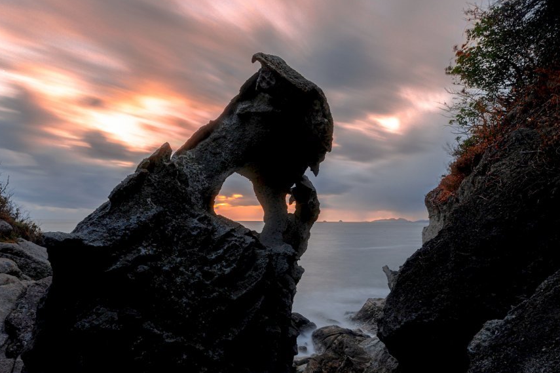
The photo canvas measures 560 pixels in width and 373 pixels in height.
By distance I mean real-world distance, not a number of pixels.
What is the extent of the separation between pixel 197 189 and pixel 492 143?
24.7ft

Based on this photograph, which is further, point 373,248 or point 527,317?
point 373,248

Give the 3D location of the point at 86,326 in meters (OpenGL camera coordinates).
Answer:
(-2.74, -1.98, -3.92)

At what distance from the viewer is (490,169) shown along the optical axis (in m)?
6.92

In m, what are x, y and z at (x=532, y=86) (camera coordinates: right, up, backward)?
(6.56, 2.62, -8.75)

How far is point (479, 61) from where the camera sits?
1163 cm

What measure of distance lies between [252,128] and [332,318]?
21619 millimetres

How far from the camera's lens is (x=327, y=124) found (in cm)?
760

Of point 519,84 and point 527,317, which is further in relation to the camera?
point 519,84

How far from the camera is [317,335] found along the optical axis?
14629mm

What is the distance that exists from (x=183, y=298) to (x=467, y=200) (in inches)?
228

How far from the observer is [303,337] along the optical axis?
53.9 ft

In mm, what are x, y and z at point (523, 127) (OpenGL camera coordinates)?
(5181, 1260, -7133)

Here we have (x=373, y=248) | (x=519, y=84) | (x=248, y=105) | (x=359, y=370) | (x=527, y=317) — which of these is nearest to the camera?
(x=527, y=317)

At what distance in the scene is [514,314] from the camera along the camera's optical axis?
364cm

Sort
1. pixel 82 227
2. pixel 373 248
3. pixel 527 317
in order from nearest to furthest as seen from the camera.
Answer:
pixel 527 317 → pixel 82 227 → pixel 373 248

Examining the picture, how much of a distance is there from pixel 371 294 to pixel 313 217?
87.6 ft

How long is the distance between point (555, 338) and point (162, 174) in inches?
209

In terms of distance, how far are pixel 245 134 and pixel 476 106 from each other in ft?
30.1

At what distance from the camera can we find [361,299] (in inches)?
1223

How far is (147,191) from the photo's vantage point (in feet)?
16.1

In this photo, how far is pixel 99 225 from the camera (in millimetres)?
4407

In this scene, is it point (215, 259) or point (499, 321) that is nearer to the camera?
point (499, 321)
